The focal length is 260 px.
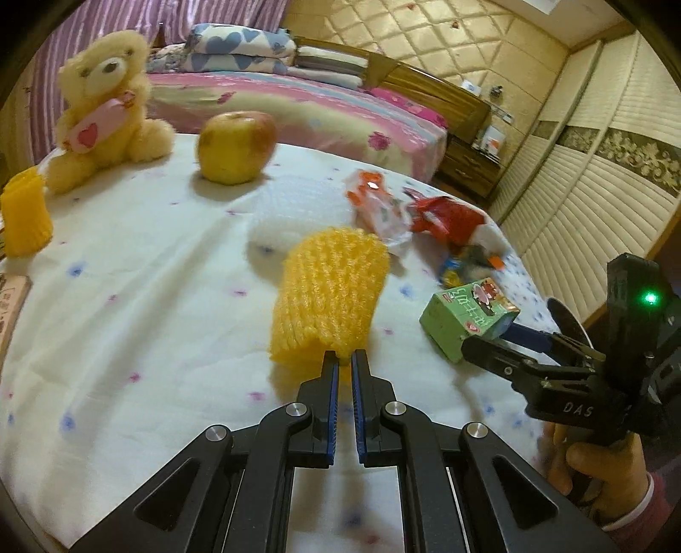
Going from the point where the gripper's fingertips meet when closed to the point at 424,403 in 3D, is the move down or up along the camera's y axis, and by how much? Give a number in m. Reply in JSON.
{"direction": "down", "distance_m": 0.041}

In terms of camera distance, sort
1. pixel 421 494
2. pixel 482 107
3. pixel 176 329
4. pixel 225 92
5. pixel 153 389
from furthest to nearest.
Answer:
pixel 482 107 > pixel 225 92 > pixel 176 329 > pixel 153 389 > pixel 421 494

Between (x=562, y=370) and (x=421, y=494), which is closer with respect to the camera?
(x=421, y=494)

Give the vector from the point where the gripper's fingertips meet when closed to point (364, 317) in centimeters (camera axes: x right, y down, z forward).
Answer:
(1.0, -2.2, 0.5)

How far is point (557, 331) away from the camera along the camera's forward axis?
0.298 meters

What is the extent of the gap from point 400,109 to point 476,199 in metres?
1.217

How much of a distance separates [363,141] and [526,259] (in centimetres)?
109.5

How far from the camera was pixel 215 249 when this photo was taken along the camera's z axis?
19.4cm

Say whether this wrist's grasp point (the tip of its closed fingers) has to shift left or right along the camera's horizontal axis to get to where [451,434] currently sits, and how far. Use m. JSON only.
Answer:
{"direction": "right", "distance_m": 0.033}

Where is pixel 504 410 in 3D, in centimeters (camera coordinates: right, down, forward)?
(13.6, 10.1, 18.1)

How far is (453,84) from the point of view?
177.7 cm

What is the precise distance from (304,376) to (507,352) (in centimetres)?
12.8

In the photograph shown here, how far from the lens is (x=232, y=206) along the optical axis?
0.237 metres

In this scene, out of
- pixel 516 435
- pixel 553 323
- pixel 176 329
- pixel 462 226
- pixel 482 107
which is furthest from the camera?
pixel 482 107

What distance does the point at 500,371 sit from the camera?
14.2 centimetres

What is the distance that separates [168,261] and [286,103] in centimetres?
75.9

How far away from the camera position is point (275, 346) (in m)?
0.132

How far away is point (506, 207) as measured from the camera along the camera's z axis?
1801 mm

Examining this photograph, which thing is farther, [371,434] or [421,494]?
[371,434]

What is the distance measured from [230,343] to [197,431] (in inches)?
2.31

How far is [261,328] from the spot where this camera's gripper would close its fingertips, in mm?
65

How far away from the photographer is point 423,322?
0.688 feet

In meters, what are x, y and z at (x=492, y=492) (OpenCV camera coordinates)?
(0.034, 0.047, 0.041)

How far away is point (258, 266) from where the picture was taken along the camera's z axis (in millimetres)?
198

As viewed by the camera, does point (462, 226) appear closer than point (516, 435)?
No

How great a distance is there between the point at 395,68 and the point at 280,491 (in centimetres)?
291.4

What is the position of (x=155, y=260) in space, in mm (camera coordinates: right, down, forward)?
(-148, -25, 167)
